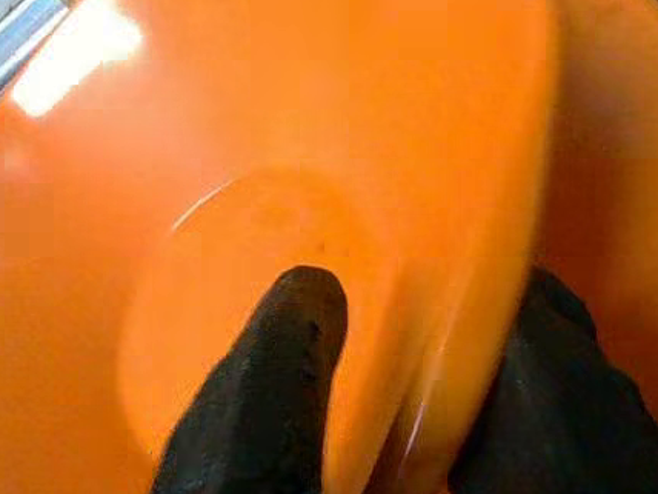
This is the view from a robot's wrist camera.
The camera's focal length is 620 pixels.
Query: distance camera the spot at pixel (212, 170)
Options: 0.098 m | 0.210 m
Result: 0.210 m
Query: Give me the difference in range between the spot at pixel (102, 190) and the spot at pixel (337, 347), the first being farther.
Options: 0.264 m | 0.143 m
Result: 0.143 m
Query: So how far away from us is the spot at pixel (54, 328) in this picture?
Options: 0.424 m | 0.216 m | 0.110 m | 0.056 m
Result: 0.216 m
